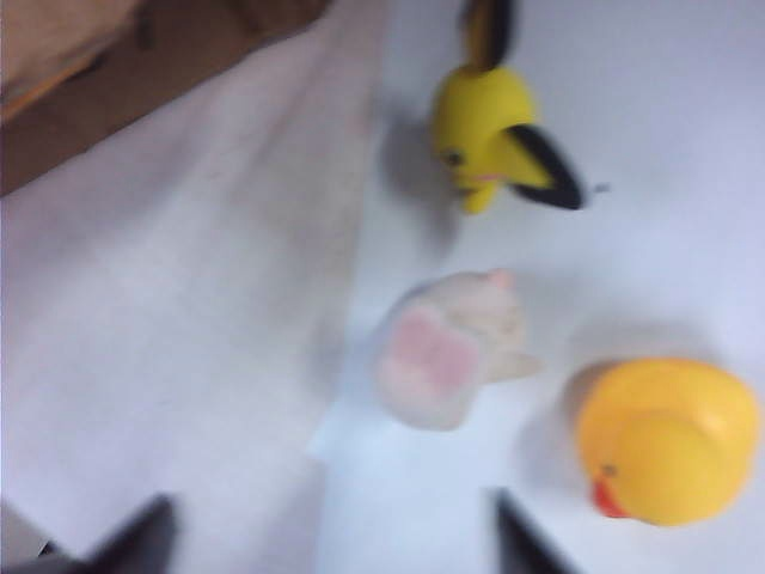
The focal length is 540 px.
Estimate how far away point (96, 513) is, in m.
0.18
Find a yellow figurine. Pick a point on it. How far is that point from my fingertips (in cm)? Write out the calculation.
Where the fingertips would meet: at (338, 497), depth ≈ 9.6 cm
Yellow figurine: at (487, 138), depth ≈ 14.4 cm
Ahead = object depth - fingertip depth = 14.4 - 9.6 = 4.8 cm
Right of the fingertips ≈ 3.5 cm
Down from the fingertips ≈ -7.6 cm
Straight-line distance = √(ahead² + right² + down²) = √(4.8² + 3.5² + (-7.6)²) = 9.6 cm
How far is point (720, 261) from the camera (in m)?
0.17
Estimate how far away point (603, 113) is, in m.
0.19
